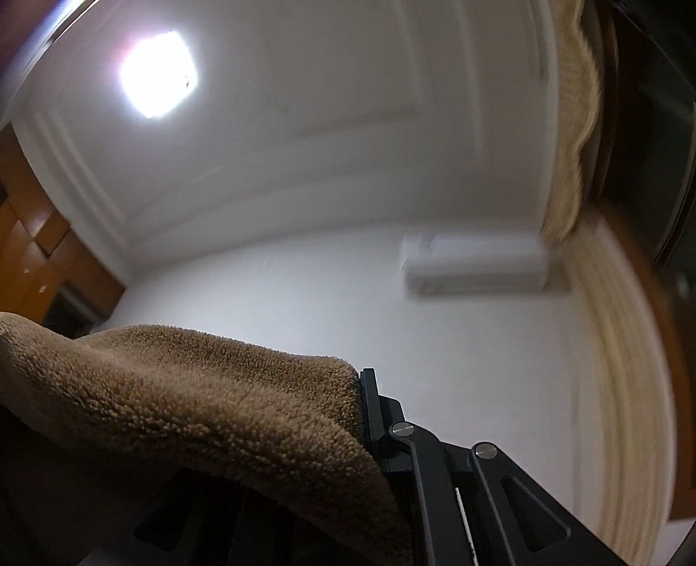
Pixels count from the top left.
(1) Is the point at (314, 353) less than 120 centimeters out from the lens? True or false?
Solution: False.
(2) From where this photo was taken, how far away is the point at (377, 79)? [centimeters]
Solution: Approximately 112.8 centimeters.
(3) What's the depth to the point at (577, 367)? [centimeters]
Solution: It's about 99.5 centimeters away.
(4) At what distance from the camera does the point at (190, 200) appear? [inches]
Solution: That's 79.8 inches.
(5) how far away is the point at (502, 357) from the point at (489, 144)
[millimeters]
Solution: roughly 1249 millimeters
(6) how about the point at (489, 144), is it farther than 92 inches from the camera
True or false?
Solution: False.
